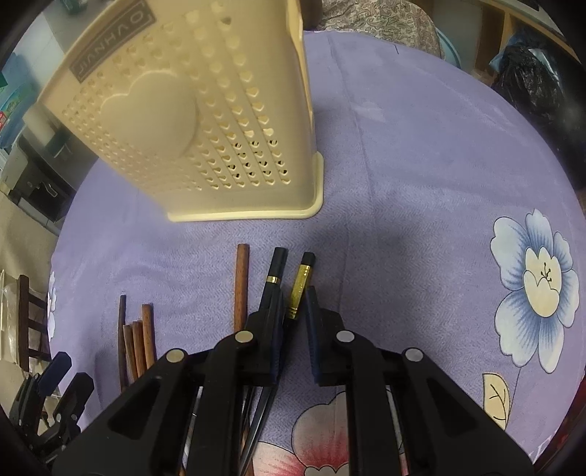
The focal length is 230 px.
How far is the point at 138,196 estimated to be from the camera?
0.643 ft

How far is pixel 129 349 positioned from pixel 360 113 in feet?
0.94

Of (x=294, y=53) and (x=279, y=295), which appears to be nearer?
(x=294, y=53)

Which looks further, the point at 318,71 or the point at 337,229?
the point at 318,71

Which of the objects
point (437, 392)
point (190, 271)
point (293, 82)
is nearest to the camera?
point (437, 392)

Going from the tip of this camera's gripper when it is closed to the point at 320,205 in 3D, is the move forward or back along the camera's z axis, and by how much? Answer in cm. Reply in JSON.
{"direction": "forward", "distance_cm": 1.9}

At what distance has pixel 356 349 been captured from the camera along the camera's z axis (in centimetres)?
6.9

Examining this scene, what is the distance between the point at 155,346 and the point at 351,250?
15.5cm

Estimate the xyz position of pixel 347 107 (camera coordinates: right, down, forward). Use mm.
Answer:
(53, -126, 190)

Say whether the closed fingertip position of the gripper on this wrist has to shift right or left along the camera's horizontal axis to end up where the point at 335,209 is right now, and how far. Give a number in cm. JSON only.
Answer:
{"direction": "right", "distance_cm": 2.7}

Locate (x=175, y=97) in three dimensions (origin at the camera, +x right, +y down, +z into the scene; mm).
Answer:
(-45, -54, 66)

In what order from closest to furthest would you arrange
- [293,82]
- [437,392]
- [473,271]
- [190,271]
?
[437,392]
[293,82]
[473,271]
[190,271]

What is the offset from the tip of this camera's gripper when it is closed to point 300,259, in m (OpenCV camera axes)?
(0.003, -0.023, 0.008)

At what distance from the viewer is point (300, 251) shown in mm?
140

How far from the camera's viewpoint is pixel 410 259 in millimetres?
123

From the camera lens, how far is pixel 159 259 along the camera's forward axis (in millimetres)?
158

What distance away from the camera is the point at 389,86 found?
0.20 meters

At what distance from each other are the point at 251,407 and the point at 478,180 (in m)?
0.23

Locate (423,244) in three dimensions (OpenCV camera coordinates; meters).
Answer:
(0.082, 0.005, 0.125)

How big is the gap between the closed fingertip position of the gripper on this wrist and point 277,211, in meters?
0.06

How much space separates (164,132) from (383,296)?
14.2 cm

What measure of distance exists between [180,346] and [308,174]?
138 mm

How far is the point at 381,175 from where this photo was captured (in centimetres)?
15.1

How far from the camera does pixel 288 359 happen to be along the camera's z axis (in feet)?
0.37

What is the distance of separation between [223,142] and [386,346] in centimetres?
13.3

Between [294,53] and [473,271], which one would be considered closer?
[294,53]

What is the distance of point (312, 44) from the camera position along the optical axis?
0.28 m
